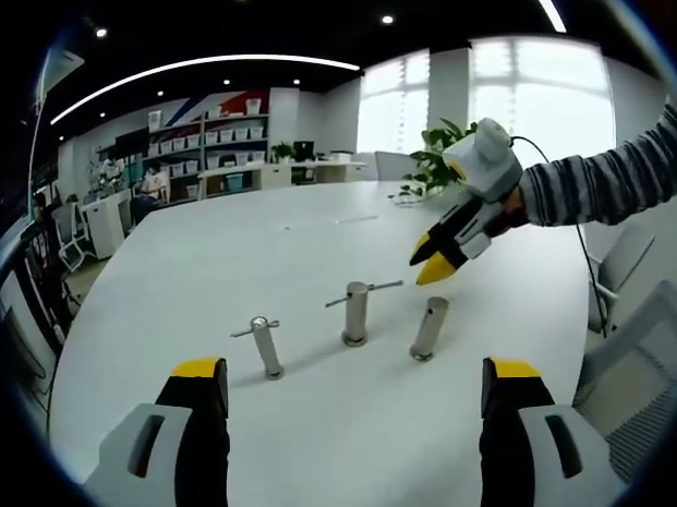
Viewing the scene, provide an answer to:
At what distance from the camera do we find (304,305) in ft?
0.903

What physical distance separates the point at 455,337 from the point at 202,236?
0.544m

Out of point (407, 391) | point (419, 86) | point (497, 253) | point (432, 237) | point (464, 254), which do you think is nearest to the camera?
point (407, 391)

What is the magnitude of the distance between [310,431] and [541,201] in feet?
0.979

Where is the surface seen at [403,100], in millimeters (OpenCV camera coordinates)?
(1001, -2433, 2977)

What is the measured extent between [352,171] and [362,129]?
1400 millimetres

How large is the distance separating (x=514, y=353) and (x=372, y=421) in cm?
17.8

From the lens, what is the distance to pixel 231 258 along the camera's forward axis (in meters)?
0.383

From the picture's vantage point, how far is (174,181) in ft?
12.578

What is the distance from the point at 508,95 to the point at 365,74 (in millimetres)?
2988

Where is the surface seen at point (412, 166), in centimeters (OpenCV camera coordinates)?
(51.1, -61.3, 147.3)

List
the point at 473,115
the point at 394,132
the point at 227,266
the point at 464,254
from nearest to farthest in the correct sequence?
the point at 464,254, the point at 227,266, the point at 473,115, the point at 394,132

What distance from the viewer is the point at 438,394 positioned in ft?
0.523

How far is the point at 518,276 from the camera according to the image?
34.4 centimetres

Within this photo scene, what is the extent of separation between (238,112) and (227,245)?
5.223m

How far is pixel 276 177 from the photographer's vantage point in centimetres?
268.9

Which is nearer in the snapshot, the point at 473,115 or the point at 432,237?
the point at 432,237

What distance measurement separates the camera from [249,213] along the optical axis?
25.69 inches

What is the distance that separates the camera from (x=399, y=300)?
28.7cm

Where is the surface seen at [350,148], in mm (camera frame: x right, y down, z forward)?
(231, -2169, 4437)

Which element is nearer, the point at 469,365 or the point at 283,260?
the point at 469,365

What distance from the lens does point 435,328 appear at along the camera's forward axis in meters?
0.182

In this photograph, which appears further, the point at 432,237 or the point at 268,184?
the point at 268,184
